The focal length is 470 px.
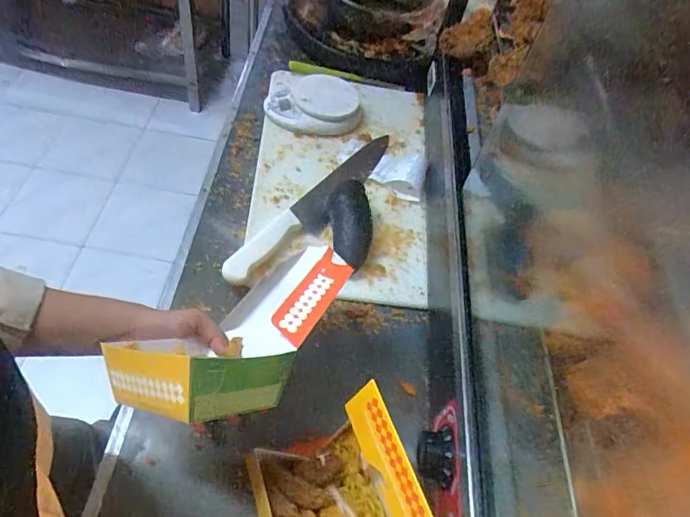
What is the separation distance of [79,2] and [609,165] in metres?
2.25

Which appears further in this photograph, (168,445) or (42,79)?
(42,79)

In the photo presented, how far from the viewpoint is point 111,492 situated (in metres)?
0.43

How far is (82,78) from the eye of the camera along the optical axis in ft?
6.17

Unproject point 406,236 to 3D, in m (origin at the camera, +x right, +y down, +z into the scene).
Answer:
(0.084, -0.031, 0.656)

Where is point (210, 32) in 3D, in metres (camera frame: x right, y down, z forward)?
(-0.661, -1.111, 2.269)

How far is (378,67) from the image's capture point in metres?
1.02

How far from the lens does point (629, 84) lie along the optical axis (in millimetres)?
644

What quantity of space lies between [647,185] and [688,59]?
175mm

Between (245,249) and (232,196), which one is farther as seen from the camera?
(232,196)

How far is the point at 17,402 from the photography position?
274mm

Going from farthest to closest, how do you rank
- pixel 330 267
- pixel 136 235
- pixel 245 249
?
pixel 136 235 > pixel 245 249 > pixel 330 267

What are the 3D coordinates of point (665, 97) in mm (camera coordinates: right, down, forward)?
(415, -210, 648)

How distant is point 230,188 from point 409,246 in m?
0.26

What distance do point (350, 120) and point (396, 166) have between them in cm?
10.8

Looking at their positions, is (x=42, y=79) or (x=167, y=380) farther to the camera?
(x=42, y=79)

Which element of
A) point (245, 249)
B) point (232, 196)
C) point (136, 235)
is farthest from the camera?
point (136, 235)

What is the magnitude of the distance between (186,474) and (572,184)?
636mm

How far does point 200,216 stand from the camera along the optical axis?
0.64m

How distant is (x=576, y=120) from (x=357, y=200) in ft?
1.07

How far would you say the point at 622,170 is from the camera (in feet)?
2.32

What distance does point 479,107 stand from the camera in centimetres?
64.3

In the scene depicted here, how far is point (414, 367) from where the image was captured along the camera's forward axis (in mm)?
562
